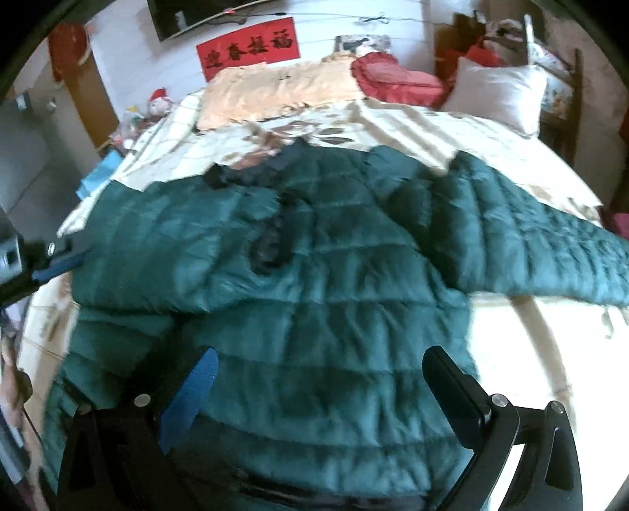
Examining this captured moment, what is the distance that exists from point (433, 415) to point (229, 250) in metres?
0.183

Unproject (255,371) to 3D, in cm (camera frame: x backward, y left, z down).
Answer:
(-14.3, 3.9, 5.9)

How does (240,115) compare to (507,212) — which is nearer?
(507,212)

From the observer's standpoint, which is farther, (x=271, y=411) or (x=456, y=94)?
(x=456, y=94)

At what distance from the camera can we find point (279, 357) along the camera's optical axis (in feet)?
0.488

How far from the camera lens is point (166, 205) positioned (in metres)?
0.225

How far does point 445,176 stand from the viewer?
0.614 feet

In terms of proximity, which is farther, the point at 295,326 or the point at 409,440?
the point at 295,326

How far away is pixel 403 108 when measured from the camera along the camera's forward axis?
485mm

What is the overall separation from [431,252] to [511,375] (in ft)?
0.394

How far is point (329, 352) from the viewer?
0.147 meters

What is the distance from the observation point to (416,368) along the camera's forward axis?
13.1 cm

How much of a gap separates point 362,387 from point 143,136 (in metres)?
1.177

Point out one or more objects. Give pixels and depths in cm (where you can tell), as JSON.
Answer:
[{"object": "large dark green quilted jacket", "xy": [314, 283], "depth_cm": 18.4}, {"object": "orange blanket", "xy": [275, 90], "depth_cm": 68.7}, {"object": "red banner", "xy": [247, 51]}, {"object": "bed", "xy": [432, 122], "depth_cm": 39.2}, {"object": "white pillow", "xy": [499, 90]}, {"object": "red cushion", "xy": [393, 78], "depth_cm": 61.0}]

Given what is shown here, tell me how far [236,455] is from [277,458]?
0.025 m

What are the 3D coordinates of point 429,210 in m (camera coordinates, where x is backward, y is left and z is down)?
(-0.179, -0.092, -0.056)

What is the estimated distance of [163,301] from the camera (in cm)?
16.9

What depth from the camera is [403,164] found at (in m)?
0.240
